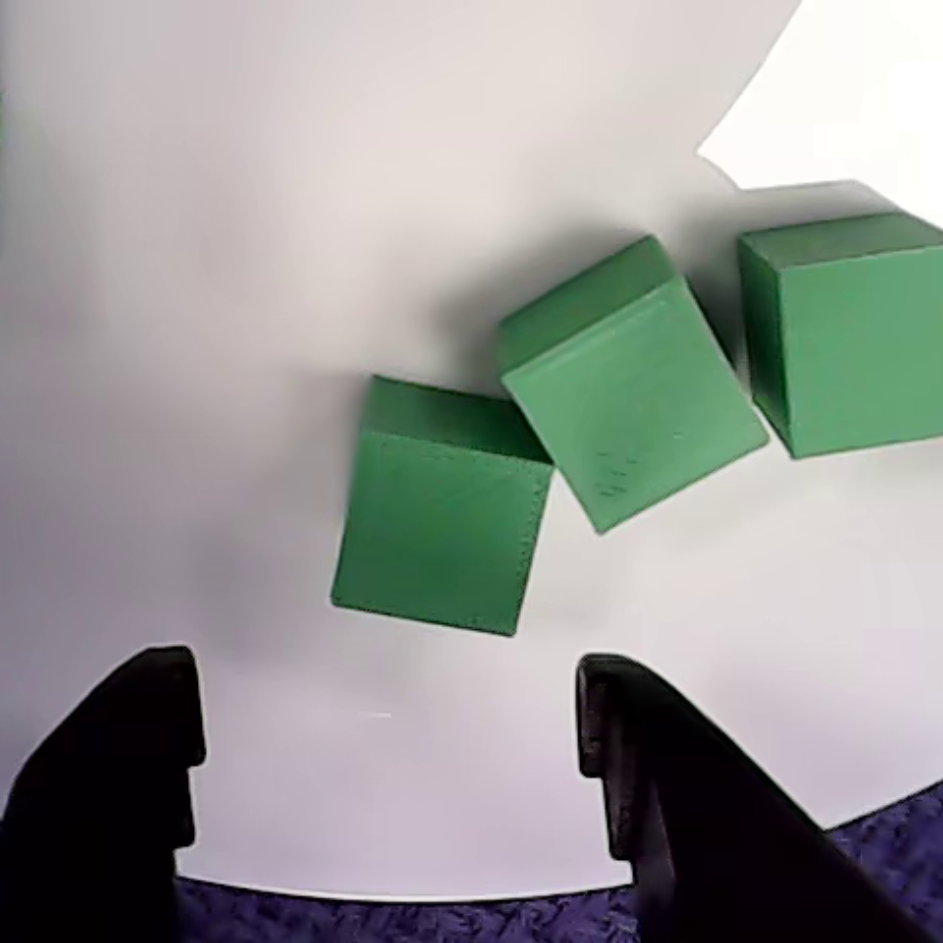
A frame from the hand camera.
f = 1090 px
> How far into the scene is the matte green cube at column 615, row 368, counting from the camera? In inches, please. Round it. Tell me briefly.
Maybe 4 inches.
